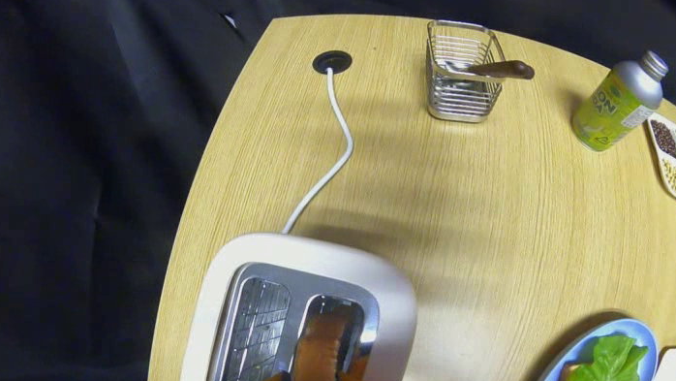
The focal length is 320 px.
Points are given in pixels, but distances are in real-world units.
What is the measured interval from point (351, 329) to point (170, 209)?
0.71m

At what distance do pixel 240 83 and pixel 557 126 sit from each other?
0.45 meters

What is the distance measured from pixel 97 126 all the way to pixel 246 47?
45.4 centimetres

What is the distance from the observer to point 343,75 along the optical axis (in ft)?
1.36

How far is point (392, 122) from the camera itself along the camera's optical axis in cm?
37.1

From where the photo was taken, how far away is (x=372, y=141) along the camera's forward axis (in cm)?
36.6

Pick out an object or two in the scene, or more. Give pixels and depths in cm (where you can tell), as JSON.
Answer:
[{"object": "wire basket", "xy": [460, 74]}, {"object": "green bottle", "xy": [617, 103]}, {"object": "wooden table", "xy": [506, 219], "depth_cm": 30.2}, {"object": "white toaster", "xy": [394, 296], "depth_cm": 14.7}]

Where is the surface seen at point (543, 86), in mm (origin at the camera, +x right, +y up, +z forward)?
(284, 182, 353)

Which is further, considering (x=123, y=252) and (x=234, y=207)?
(x=123, y=252)

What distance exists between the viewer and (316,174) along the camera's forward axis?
0.36m

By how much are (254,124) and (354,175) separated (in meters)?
0.17

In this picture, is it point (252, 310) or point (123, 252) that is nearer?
point (252, 310)

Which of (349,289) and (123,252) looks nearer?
(349,289)

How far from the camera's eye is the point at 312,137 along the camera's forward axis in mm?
385

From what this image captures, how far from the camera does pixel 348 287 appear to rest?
0.15 metres

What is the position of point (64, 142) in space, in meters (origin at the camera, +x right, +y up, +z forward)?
(-0.492, 0.138, 0.421)

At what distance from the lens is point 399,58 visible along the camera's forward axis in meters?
0.41

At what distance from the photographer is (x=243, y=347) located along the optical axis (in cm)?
15.2
